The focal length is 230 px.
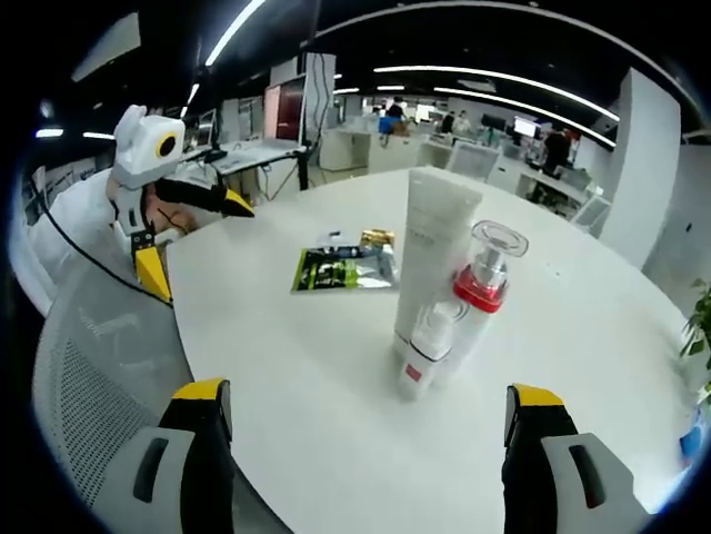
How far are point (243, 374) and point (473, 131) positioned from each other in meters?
5.447

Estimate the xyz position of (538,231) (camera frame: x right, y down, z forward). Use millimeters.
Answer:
(505, -139, 566)

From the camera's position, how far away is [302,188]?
852 mm

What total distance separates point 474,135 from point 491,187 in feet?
14.330

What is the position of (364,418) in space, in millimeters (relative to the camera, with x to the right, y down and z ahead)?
(-5, 132, 193)

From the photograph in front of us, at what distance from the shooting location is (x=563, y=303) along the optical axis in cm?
32.7

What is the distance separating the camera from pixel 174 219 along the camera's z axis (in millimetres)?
1114

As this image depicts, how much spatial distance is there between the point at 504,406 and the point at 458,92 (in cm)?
580.5

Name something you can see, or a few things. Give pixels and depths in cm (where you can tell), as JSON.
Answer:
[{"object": "tube", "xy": [431, 261], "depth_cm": 16.9}, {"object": "grey mesh chair", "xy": [101, 377]}]

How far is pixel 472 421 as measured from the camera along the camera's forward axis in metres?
0.187

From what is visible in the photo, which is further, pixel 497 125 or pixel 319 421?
pixel 497 125

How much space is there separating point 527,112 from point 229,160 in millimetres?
5416

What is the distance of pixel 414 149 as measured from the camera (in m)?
2.380

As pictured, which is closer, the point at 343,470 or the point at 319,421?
the point at 343,470

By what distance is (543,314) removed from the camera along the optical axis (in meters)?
0.305

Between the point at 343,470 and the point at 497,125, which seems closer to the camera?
the point at 343,470

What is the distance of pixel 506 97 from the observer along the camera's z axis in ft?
10.407

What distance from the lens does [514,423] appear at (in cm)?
7.0
